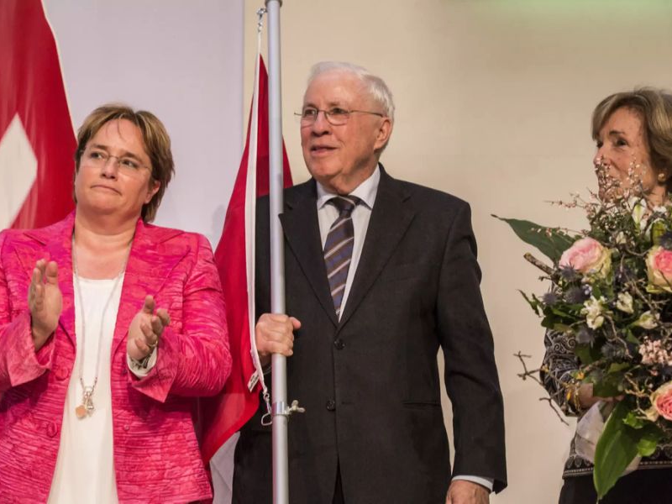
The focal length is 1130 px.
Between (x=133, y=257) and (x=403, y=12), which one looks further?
(x=403, y=12)

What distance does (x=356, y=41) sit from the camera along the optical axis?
12.8 feet

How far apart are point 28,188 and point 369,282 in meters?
1.21

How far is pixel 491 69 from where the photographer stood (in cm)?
399

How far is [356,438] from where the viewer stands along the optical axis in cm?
286

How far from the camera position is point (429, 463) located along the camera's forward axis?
291cm

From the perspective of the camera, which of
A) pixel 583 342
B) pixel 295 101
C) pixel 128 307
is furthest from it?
pixel 295 101

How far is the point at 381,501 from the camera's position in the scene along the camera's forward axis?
111 inches

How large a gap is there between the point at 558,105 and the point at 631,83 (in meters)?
0.28

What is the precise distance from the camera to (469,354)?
296 centimetres

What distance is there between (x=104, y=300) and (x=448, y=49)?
1.67 meters

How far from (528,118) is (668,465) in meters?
1.64

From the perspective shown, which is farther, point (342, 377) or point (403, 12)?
point (403, 12)

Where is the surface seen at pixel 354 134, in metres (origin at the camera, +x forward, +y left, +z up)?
(3.20, -0.05, 0.33)

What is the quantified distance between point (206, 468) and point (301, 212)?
0.74 m

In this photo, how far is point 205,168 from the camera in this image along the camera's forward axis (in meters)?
3.65

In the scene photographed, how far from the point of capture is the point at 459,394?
2961 millimetres

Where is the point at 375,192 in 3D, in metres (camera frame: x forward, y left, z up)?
(3.21, -0.11, 0.17)

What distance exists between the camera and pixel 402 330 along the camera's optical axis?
2957mm

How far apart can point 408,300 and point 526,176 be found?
1.16 metres

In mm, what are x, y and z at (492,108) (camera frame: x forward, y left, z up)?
(3973, -553, 506)

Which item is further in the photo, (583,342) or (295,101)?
(295,101)

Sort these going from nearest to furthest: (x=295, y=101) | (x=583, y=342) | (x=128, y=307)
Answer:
(x=583, y=342) → (x=128, y=307) → (x=295, y=101)
